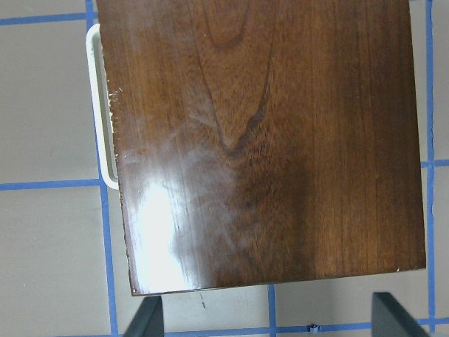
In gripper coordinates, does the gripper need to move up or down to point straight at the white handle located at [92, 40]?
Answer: up
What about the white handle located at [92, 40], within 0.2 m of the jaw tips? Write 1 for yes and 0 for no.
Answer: 0
